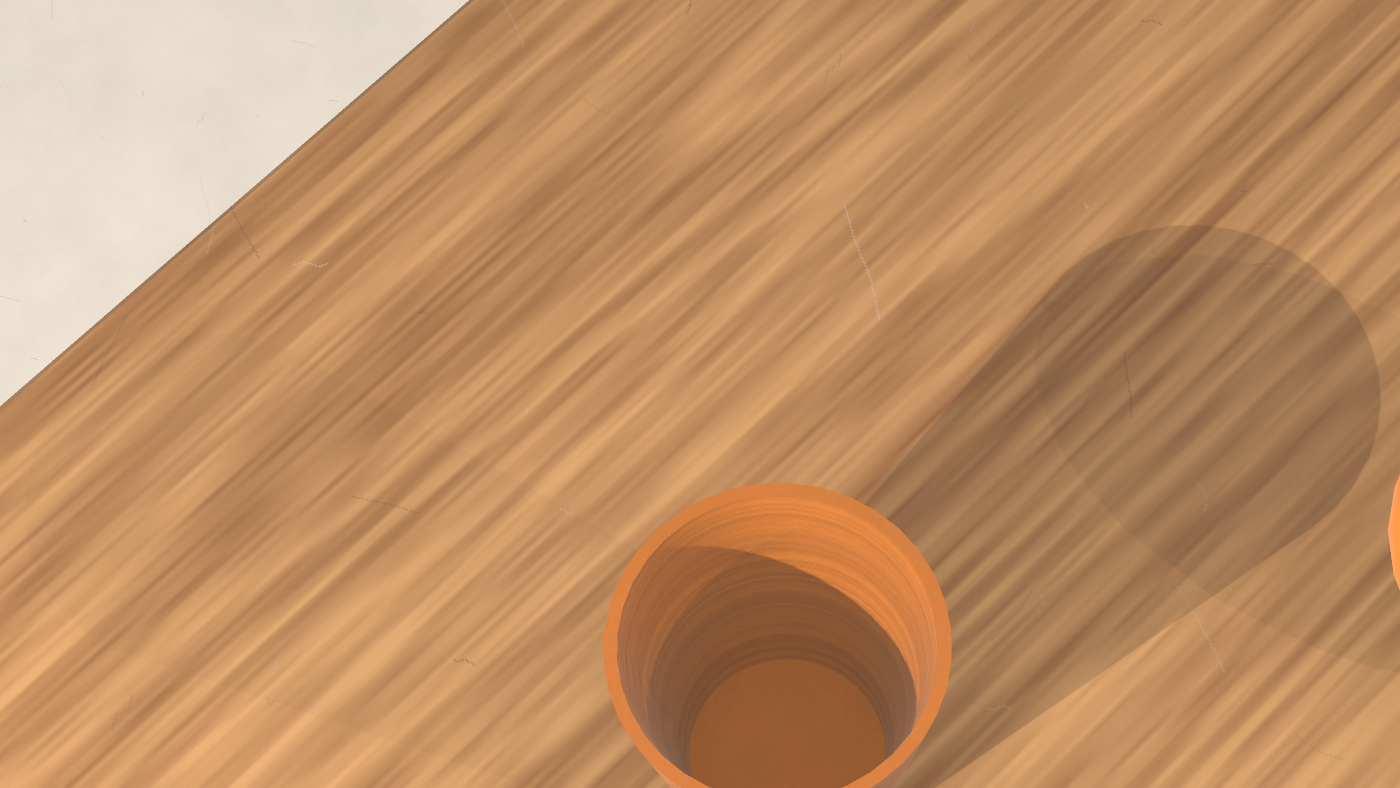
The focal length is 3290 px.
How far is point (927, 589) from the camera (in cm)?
72.5
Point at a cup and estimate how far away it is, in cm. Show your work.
Position in the image: (778, 643)
Opposite edges: (604, 635), (950, 635)
Apparent size = 950 - 604 = 346 px
Real size ≈ 7.6 cm
Depth = focal length · real size / apparent size = 3290 · 7.6 / 346 = 72.3 cm
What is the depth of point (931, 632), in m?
0.727
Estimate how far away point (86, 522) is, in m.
0.834
